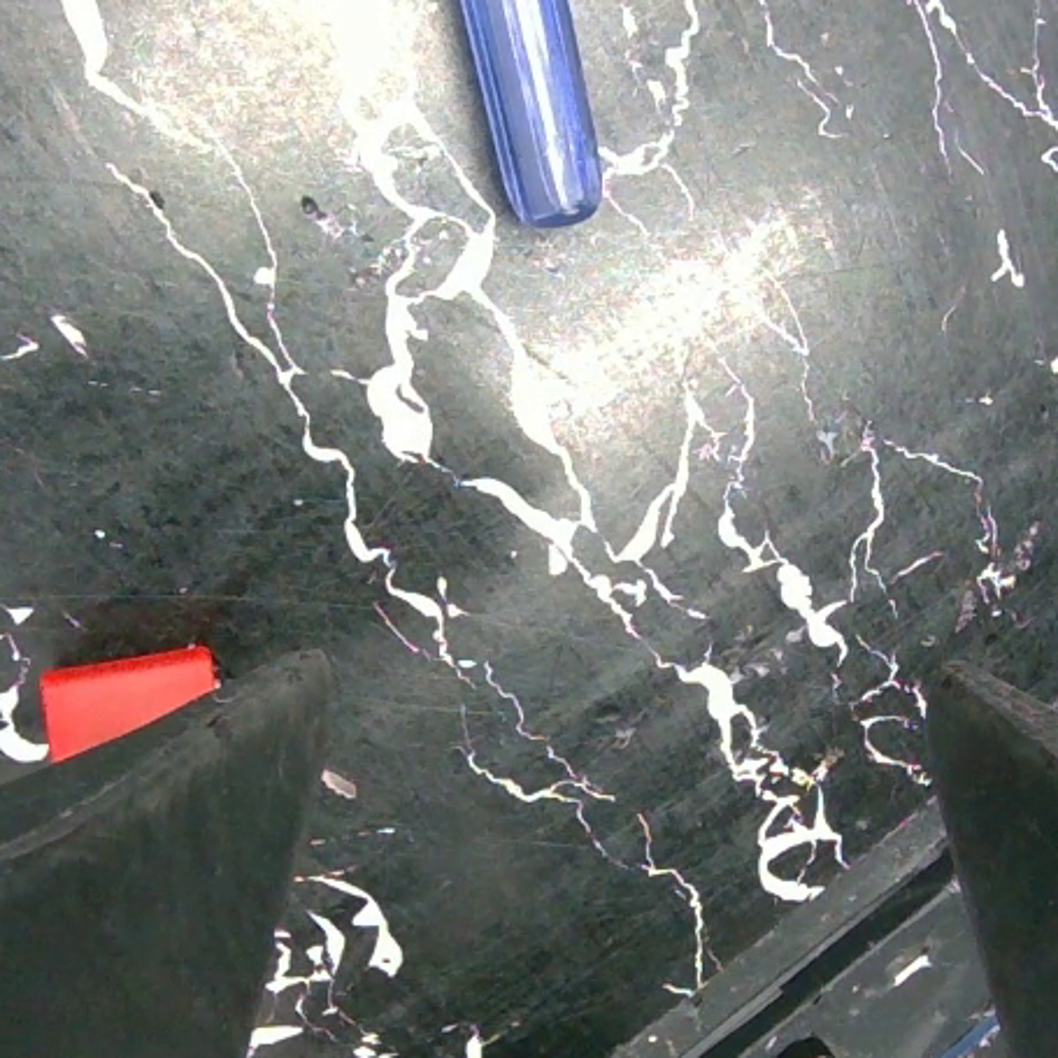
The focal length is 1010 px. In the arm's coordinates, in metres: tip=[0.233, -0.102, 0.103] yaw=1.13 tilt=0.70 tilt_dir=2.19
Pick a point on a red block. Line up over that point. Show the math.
Red block: pixel (105, 698)
Spot straight below the gripper: (479, 535)
Gap right in the image: about -0.077 m
Gap up in the image: about -0.019 m
Image right, in the arm's axes = (cos(yaw), sin(yaw)) = (cos(1.13), sin(1.13)) = (0.427, 0.904)
Image up, in the arm's axes = (-sin(yaw), cos(yaw)) = (-0.904, 0.427)
Move = gap right * image right + gap up * image up = -0.077 * (0.427, 0.904) + (-0.019) * (-0.904, 0.427) = (-0.016, -0.078) m
Target = tip + move = (0.233, -0.102) + (-0.016, -0.078) = (0.217, -0.180) m
Length of the move = sqrt((-0.016)^2 + (-0.078)^2) = 0.080 m
Lined up already (within 0.02 m)? 0.080 >= 0.02, so no
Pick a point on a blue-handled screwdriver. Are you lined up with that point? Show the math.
Blue-handled screwdriver: pixel (538, 61)
Spot straight below the gripper: (479, 535)
Gap right in the image: about 0.012 m
Gap up in the image: about 0.097 m
Image right, in the arm's axes = (cos(yaw), sin(yaw)) = (cos(1.13), sin(1.13)) = (0.427, 0.904)
Image up, in the arm's axes = (-sin(yaw), cos(yaw)) = (-0.904, 0.427)
Move = gap right * image right + gap up * image up = 0.012 * (0.427, 0.904) + 0.097 * (-0.904, 0.427) = (-0.083, 0.052) m
Target = tip + move = (0.233, -0.102) + (-0.083, 0.052) = (0.150, -0.050) m
Length of the move = sqrt((-0.083)^2 + 0.052^2) = 0.098 m
Lined up (within 0.02 m)? 0.098 >= 0.02, so no
